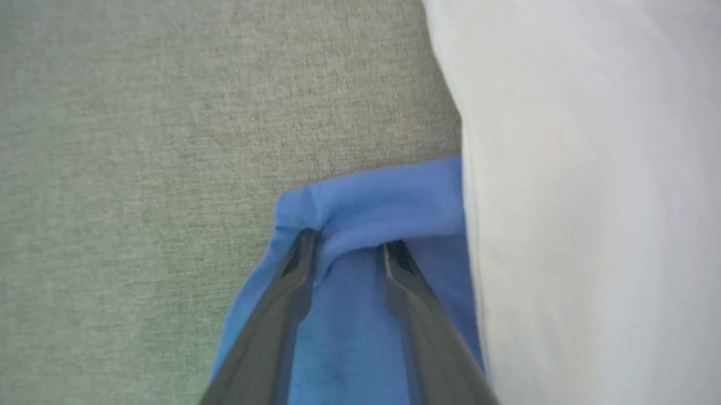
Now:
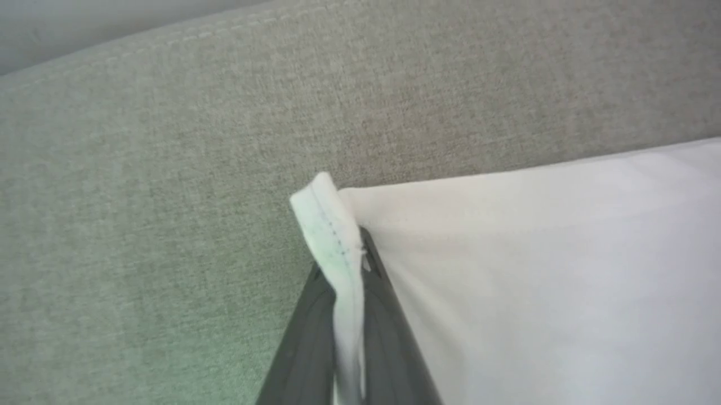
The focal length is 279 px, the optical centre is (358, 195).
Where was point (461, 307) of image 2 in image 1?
[606, 82]
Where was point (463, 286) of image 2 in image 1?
[606, 67]
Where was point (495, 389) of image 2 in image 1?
[642, 153]
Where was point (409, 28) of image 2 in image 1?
out of view
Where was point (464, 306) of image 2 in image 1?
[608, 82]
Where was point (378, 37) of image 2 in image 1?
out of view
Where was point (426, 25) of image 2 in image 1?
out of view
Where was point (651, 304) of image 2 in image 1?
out of view
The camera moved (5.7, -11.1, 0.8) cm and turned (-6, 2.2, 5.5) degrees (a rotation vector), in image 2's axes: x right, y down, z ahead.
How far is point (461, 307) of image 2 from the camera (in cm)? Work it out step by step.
In image 1: (606, 82)
Lens distortion: too large to triangulate
Depth ~ 10.3 cm
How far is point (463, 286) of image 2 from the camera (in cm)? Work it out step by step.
In image 1: (606, 67)
Lens distortion: too large to triangulate
Depth ~ 10.3 cm
